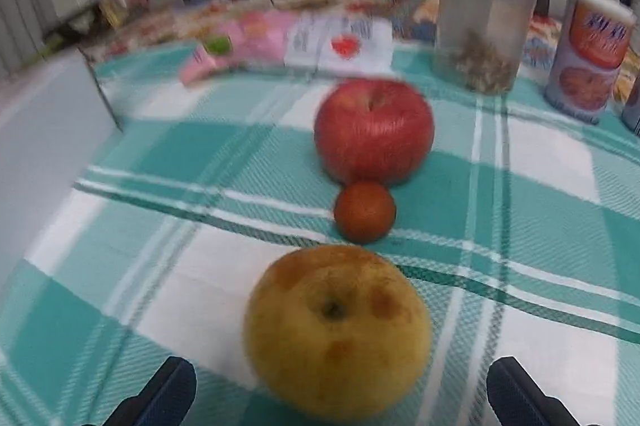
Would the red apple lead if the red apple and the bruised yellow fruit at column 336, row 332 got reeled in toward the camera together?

no

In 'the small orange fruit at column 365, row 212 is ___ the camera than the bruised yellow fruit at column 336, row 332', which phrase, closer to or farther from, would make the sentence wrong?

closer to

